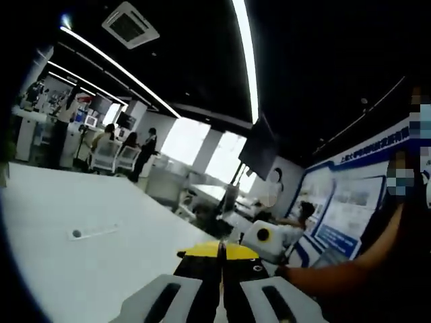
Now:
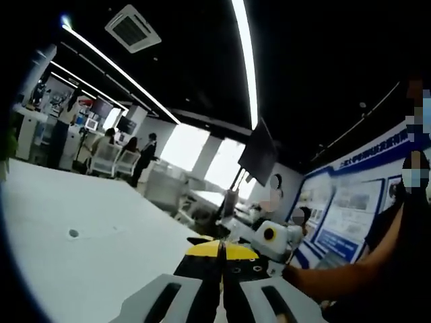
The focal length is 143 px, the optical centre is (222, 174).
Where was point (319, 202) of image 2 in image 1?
[320, 196]
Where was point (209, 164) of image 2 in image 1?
[209, 158]
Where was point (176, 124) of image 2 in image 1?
[176, 118]
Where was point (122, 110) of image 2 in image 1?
[122, 105]
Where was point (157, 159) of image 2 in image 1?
[158, 153]
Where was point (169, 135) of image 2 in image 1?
[169, 129]
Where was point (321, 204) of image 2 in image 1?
[322, 199]
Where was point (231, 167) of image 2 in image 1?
[232, 160]
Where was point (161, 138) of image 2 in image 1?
[161, 133]
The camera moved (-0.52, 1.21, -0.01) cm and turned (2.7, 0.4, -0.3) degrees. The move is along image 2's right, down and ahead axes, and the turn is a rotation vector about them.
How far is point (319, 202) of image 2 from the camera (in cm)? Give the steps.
Match in image 1: (320, 196)
Lens distortion: too large to triangulate
Depth: about 231.0 cm
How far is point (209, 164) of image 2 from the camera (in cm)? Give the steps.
Match in image 1: (209, 158)
Lens distortion: small
With the camera's turn undone = (209, 158) rotated by (-2.7, -0.4, 0.3) degrees = (208, 165)
Parallax in x = 208 - 209 = -1 px, too small to triangulate
Depth: about 481.8 cm
